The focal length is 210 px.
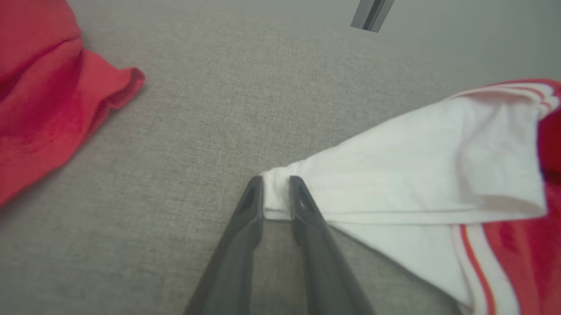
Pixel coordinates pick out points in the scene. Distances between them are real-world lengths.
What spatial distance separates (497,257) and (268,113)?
0.13 m

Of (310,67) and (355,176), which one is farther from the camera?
(310,67)

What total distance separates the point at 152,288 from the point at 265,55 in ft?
0.53

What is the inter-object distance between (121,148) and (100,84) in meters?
0.04

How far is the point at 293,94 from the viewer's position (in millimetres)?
140

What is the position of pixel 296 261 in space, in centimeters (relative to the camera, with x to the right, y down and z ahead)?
(0.6, 3.8, 8.5)

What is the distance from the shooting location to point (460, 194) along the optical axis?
102 mm

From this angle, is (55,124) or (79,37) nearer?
(55,124)

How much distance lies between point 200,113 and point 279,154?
0.05 meters

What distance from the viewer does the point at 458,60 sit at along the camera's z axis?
0.757 feet

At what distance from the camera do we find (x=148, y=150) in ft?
0.33

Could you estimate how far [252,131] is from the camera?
0.385 feet

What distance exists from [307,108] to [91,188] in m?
0.12

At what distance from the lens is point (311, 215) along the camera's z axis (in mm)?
77

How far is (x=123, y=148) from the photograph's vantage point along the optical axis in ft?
0.33

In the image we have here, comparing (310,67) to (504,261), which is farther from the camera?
(310,67)

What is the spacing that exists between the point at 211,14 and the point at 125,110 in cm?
14.4

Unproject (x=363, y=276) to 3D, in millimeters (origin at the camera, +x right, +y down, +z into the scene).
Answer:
(33, 44, 85)

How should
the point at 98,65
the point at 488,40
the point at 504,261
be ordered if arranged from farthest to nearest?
the point at 488,40
the point at 98,65
the point at 504,261

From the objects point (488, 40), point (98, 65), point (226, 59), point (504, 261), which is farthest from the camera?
point (488, 40)

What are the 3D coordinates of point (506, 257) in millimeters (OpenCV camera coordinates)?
(96, 39, 86)

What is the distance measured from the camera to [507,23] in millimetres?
442

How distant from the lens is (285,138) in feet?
0.39
